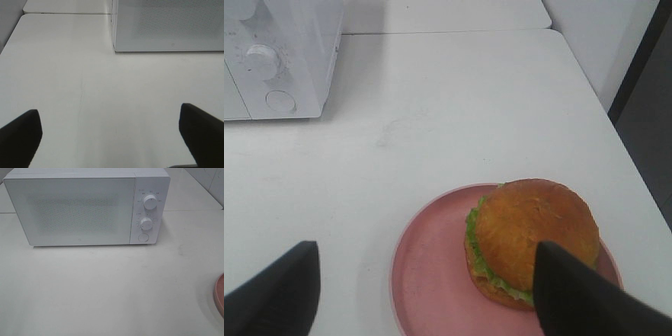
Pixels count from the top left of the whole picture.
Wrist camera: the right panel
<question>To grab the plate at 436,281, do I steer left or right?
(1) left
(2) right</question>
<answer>2</answer>
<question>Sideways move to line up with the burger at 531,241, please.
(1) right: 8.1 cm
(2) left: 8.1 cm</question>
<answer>1</answer>
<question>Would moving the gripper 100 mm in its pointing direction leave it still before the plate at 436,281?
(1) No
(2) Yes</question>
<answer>2</answer>
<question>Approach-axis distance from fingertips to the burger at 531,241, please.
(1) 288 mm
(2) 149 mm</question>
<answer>2</answer>
